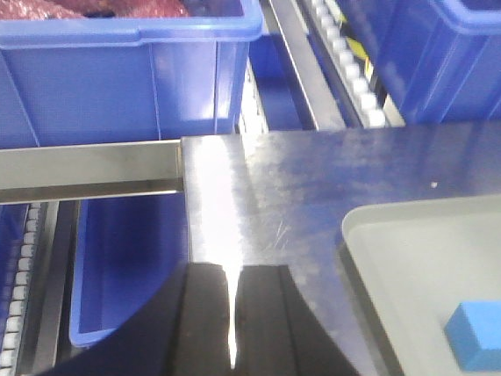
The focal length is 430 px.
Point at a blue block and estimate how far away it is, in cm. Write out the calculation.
Location: (478, 334)
Edge pixels: (478, 301), (478, 371)
Span in the image = 371 - 301 = 70 px
Real span: about 4.6 cm
Depth = focal length * real span / span in the image = 430 * 4.6 / 70 = 28.3 cm
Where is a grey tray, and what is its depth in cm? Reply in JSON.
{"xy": [371, 255], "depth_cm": 37.9}
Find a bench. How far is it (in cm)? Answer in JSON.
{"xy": [283, 194], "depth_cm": 43.7}
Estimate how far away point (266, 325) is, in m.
0.09
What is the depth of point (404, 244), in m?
0.39
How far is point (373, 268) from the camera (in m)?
0.37
